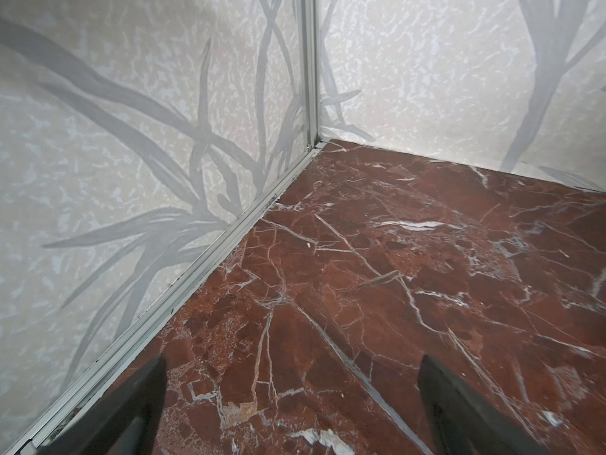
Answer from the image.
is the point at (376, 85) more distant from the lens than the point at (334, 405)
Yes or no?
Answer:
Yes.
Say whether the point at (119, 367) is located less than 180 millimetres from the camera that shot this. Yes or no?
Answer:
No.
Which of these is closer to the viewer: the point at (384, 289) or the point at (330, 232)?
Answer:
The point at (384, 289).
